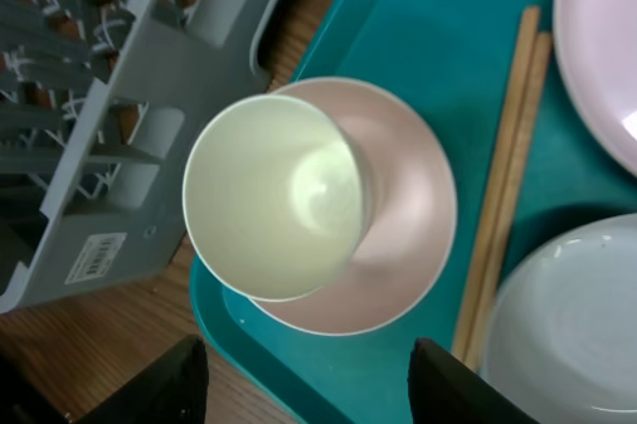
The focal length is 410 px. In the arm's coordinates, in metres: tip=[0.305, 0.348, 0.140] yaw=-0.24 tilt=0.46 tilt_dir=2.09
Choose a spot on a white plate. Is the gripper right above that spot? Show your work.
White plate: at (599, 350)
Where the gripper would land: (380, 259)
Offset right in the picture ≈ 0.101 m
Offset up in the picture ≈ -0.042 m
Picture right, in the arm's axes = (cos(yaw), sin(yaw)) = (cos(-0.24), sin(-0.24)) = (0.971, -0.238)
Picture up, in the arm's axes = (-sin(yaw), cos(yaw)) = (0.238, 0.971)
Move = offset right × picture right + offset up × picture up = 0.101 × (0.971, -0.238) + (-0.042) × (0.238, 0.971) = (0.088, -0.065) m
Target = tip + move = (0.305, 0.348) + (0.088, -0.065) = (0.393, 0.283) m
Distance to move = √(0.088² + (-0.065)²) = 0.109 m
Lined up (within 0.02 m)? 0.109 ≥ 0.02, so no
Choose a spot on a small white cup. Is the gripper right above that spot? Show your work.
Small white cup: at (302, 199)
Where the gripper would land: (380, 259)
Offset right in the picture ≈ -0.039 m
Offset up in the picture ≈ 0.029 m
Picture right, in the arm's axes = (cos(yaw), sin(yaw)) = (cos(-0.24), sin(-0.24)) = (0.971, -0.238)
Picture up, in the arm's axes = (-sin(yaw), cos(yaw)) = (0.238, 0.971)
Move = offset right × picture right + offset up × picture up = -0.039 × (0.971, -0.238) + 0.029 × (0.238, 0.971) = (-0.031, 0.037) m
Target = tip + move = (0.305, 0.348) + (-0.031, 0.037) = (0.274, 0.385) m
Distance to move = √((-0.031)² + 0.037²) = 0.048 m
Lined up (within 0.02 m)? 0.048 ≥ 0.02, so no
